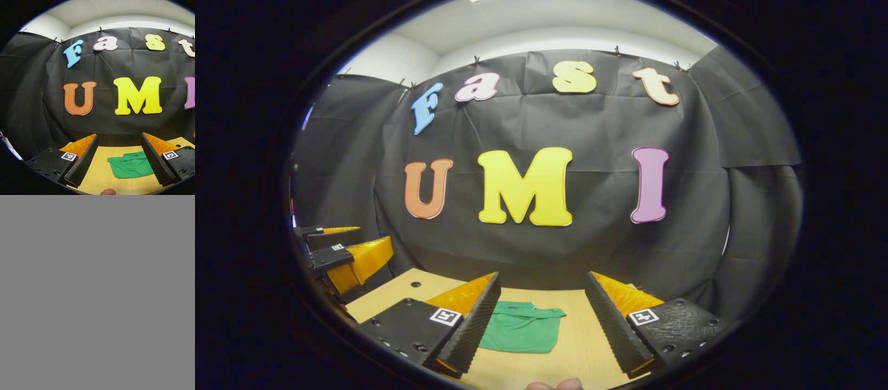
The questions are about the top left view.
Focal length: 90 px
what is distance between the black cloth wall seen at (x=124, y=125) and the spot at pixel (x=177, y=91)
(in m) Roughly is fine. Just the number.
0.47
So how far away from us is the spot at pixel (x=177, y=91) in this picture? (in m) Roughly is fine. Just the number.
0.40
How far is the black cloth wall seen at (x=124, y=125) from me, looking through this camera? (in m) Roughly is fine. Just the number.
0.54
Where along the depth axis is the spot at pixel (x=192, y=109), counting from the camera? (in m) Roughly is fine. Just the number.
0.37
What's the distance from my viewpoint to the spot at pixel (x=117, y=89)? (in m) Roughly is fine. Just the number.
0.53
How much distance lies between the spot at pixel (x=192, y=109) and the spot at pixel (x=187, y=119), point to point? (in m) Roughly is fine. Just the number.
0.11
